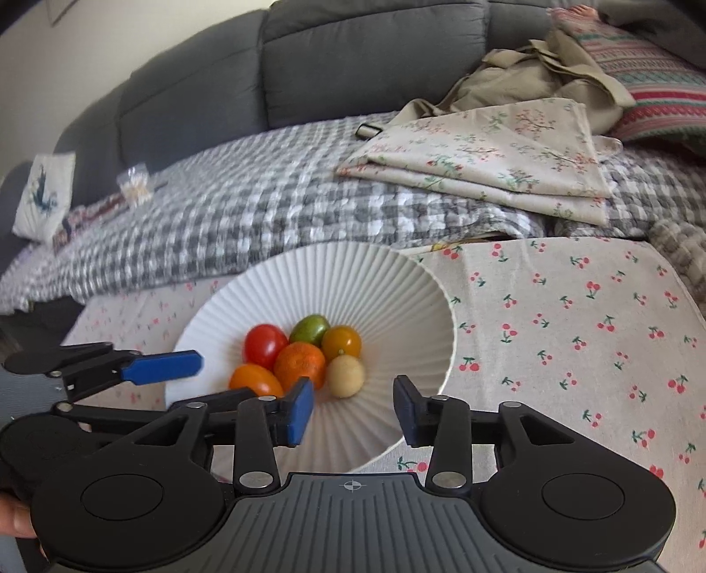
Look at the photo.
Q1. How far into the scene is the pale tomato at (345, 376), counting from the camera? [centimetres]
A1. about 20.7 centimetres

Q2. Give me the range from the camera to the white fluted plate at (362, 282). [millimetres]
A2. about 270 millimetres

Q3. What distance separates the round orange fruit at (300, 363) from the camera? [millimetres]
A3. about 216 millimetres

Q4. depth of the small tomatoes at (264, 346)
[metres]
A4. about 0.230 metres

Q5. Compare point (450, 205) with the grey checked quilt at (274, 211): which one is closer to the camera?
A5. point (450, 205)

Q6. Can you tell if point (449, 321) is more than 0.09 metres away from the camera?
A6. yes

